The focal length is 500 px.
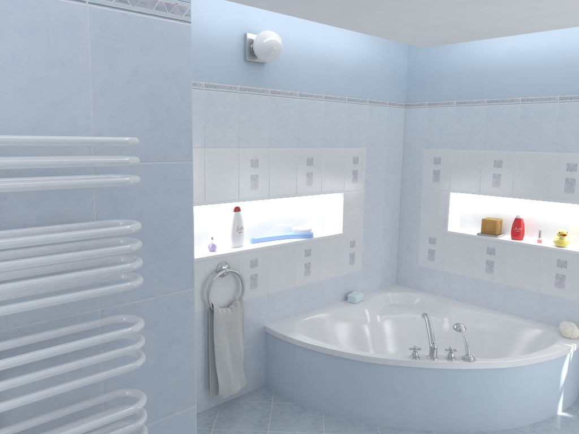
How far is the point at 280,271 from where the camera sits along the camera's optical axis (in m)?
3.51

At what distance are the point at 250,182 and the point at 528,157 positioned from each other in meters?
1.99

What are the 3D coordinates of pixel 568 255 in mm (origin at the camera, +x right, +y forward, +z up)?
(1911, 3433, -261)

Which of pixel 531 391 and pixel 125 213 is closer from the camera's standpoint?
pixel 125 213

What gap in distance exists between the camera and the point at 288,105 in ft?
11.1

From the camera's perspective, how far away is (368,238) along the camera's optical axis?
416cm

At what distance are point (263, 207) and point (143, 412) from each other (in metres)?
2.50

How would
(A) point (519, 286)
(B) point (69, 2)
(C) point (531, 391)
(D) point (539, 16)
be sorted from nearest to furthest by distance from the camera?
(B) point (69, 2), (D) point (539, 16), (C) point (531, 391), (A) point (519, 286)

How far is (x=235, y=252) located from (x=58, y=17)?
7.51 ft

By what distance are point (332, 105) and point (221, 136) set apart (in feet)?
3.33

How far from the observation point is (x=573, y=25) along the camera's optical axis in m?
2.89

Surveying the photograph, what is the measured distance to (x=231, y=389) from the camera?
10.5ft

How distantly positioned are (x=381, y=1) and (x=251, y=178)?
51.9 inches

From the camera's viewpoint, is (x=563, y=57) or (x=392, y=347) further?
(x=392, y=347)

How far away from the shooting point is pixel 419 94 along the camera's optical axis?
416cm

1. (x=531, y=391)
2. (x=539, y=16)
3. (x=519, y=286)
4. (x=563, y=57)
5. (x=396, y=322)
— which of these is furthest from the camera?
(x=396, y=322)

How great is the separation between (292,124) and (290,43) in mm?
522

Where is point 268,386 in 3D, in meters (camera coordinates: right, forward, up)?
(-0.14, 3.51, -1.19)

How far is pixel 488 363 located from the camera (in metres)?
2.95

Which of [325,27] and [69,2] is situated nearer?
[69,2]

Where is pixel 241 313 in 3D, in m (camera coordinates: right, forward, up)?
(-0.31, 3.23, -0.63)

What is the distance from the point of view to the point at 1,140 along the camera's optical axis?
85 cm

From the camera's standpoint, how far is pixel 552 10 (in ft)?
8.41
